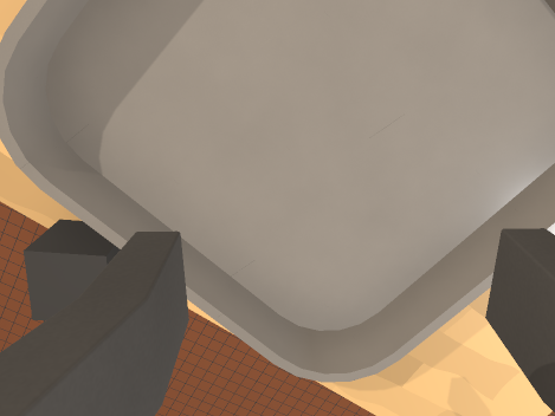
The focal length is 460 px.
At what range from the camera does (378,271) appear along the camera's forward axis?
0.346 meters

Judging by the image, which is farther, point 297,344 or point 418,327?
point 297,344

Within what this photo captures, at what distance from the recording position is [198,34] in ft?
0.940

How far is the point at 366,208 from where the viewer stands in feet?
1.075

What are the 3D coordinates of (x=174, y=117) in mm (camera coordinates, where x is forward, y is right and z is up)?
(305, -68, 60)

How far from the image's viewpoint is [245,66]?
29.3 cm

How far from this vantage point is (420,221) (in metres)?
0.331

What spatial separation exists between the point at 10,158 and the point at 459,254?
1.052ft

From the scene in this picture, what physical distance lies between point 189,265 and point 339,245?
0.354ft

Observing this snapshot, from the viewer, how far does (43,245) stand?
0.971ft

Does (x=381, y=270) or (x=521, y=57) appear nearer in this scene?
(x=521, y=57)

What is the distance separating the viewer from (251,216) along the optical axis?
1.084ft

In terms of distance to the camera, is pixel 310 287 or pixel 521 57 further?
pixel 310 287

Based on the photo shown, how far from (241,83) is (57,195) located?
0.131 m

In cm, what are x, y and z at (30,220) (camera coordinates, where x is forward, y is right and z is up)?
(33.6, -17.8, -0.9)

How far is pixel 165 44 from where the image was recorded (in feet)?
0.947

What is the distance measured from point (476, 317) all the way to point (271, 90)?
0.239m
